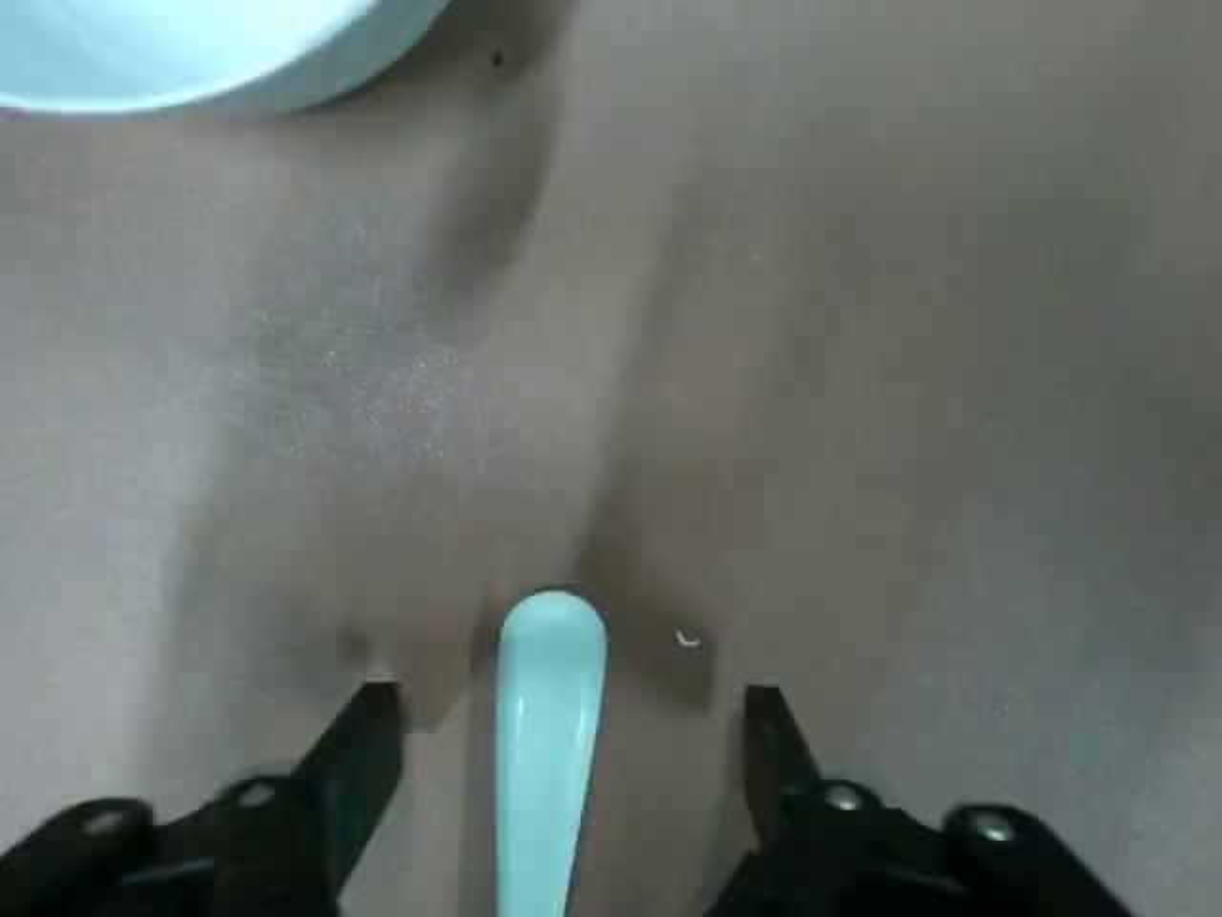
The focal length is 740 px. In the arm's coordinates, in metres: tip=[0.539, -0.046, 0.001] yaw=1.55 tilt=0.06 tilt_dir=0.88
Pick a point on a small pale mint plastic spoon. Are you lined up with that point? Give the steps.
Small pale mint plastic spoon: at (550, 736)
Where the gripper would land: (575, 709)
Offset right in the image ≈ -0.005 m
Offset up in the image ≈ -0.002 m
Image right, in the arm's axes = (cos(yaw), sin(yaw)) = (cos(1.55), sin(1.55)) = (0.021, 1.000)
Image up, in the arm's axes = (-sin(yaw), cos(yaw)) = (-1.000, 0.021)
Move = offset right × image right + offset up × image up = -0.005 × (0.021, 1.000) + (-0.002) × (-1.000, 0.021) = (0.002, -0.005) m
New position = tip + move = (0.539, -0.046) + (0.002, -0.005) = (0.541, -0.051) m
Distance to move = √(0.002² + (-0.005)²) = 0.005 m
Lined up (within 0.02 m)? 0.005 < 0.02, so yes
